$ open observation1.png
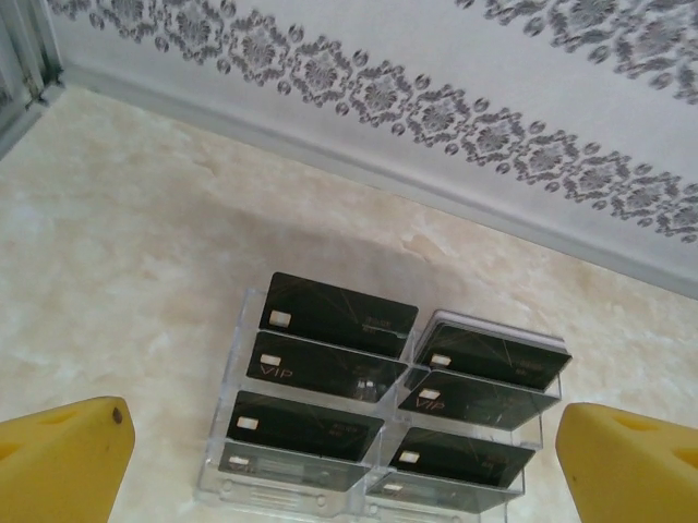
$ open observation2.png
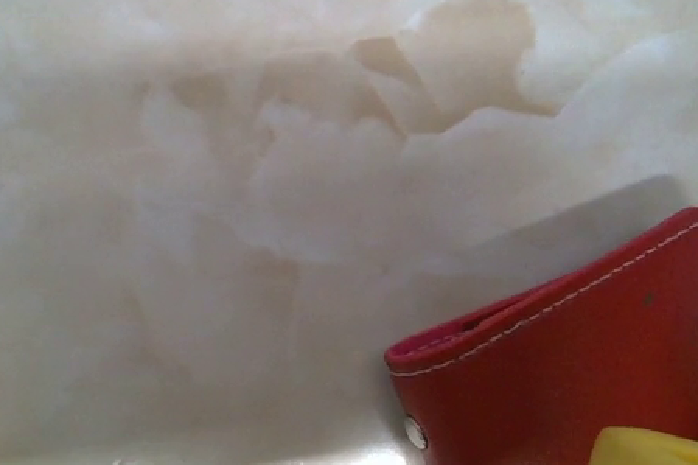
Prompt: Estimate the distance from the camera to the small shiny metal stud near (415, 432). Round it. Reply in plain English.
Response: About 5 inches.

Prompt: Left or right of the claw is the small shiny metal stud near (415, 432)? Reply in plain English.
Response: Pretty sure it's right.

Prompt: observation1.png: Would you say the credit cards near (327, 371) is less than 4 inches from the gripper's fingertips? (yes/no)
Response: no

